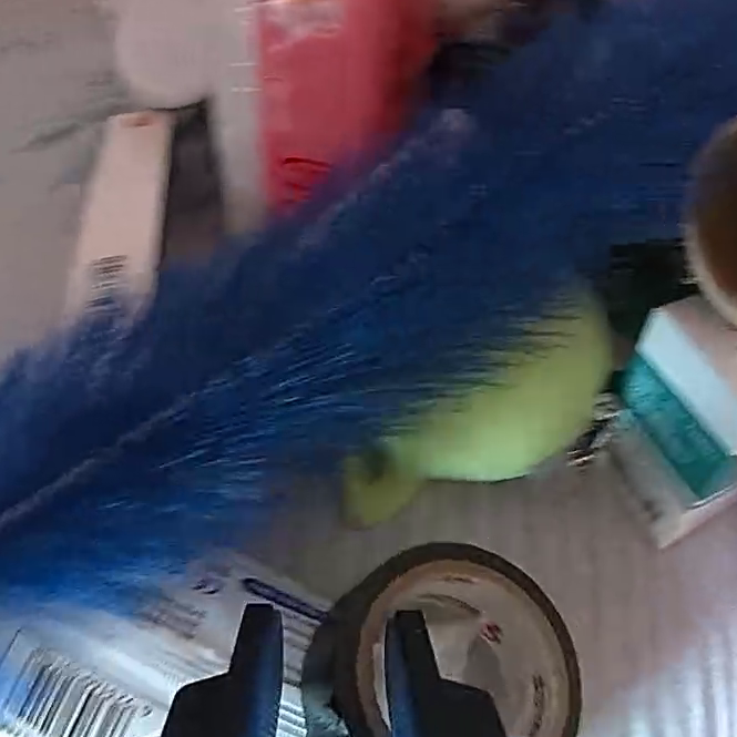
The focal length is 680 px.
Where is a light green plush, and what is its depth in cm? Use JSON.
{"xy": [503, 428], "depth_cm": 14.5}
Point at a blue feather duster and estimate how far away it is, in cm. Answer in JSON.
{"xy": [128, 448], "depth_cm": 12.4}
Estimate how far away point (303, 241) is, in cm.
13.1
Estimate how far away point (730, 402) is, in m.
0.125
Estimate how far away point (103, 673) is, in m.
0.129
